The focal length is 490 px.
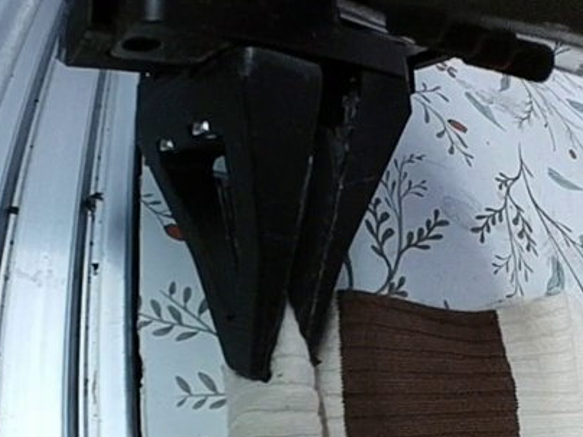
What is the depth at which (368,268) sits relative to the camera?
171 millimetres

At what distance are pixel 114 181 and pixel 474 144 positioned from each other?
0.555 feet

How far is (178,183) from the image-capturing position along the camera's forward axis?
0.439 ft

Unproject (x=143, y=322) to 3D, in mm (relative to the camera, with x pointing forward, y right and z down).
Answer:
(140, -44, 31)

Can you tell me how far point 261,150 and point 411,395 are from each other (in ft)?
0.299

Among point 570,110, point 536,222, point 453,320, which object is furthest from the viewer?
point 570,110

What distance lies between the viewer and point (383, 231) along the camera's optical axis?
0.602ft

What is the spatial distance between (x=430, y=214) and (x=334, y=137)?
0.094 metres

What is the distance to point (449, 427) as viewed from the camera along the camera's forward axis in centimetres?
13.9

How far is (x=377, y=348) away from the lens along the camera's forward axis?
0.147 m

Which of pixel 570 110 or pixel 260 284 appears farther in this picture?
pixel 570 110

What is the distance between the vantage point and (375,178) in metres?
0.120

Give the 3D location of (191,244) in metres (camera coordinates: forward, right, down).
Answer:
(0.132, -0.027, 0.007)

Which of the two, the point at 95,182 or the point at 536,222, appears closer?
the point at 95,182

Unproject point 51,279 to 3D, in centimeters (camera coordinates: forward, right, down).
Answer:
(14.0, -7.5, 1.8)

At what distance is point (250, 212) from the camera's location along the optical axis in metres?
0.104

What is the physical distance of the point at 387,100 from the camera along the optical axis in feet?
0.381

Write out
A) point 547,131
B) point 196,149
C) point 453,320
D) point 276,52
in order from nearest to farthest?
point 276,52, point 196,149, point 453,320, point 547,131

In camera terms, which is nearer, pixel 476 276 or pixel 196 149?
pixel 196 149

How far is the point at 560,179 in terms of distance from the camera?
0.785 ft

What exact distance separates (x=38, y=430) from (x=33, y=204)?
79 mm
